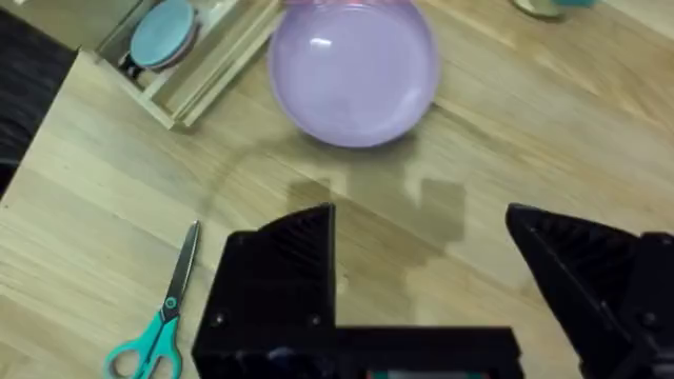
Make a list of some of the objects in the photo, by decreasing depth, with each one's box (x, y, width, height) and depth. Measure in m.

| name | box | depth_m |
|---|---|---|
| purple bowl | [269, 0, 170, 147] | 0.424 |
| teal scissors | [104, 221, 96, 158] | 0.413 |
| light blue round lid | [131, 0, 64, 66] | 0.403 |

